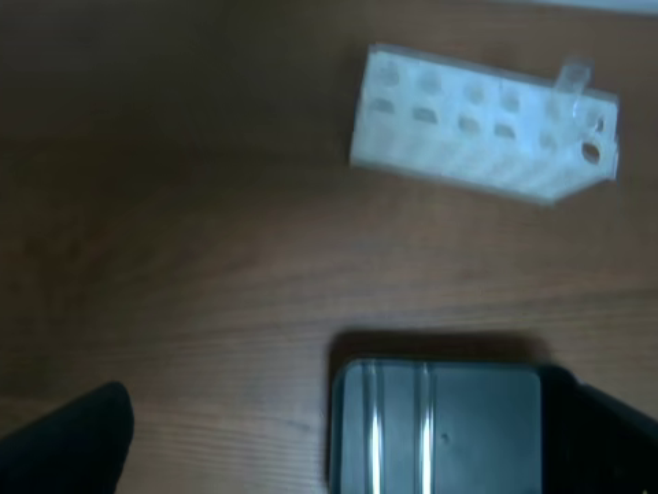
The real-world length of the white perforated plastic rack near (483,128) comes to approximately 18 cm.
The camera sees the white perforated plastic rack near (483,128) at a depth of 30 cm.
